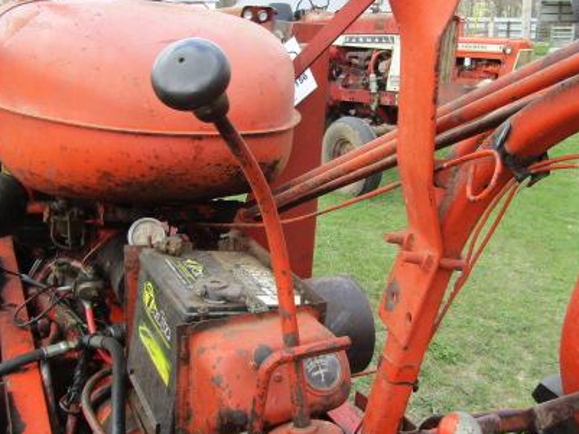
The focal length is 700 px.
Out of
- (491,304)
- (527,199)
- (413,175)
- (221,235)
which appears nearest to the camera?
(413,175)

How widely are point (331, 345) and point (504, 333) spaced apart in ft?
9.08

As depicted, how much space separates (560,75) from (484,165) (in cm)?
19

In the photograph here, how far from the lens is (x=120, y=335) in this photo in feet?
6.38

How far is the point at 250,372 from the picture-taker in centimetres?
132

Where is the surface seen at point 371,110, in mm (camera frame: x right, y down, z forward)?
(952, -1234, 8086)

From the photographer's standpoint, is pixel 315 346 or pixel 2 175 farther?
pixel 2 175

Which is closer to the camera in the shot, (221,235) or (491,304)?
(221,235)

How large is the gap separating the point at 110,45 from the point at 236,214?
71 centimetres

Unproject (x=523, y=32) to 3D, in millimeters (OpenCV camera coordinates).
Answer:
(4722, -3730, 14016)

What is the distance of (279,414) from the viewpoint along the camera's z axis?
131 cm

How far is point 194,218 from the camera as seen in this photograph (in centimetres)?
211

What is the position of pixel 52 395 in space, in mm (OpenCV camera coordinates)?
(-638, 483, 1926)

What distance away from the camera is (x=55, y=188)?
1.82 metres

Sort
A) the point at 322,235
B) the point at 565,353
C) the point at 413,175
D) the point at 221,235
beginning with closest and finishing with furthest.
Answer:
1. the point at 413,175
2. the point at 565,353
3. the point at 221,235
4. the point at 322,235

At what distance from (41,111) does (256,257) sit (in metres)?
0.63

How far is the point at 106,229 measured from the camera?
2053 millimetres

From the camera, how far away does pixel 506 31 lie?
27.0m

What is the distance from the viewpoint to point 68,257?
220cm

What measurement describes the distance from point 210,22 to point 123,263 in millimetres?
678

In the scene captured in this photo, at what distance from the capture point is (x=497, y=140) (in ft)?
3.67

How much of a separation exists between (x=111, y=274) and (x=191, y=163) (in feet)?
1.65
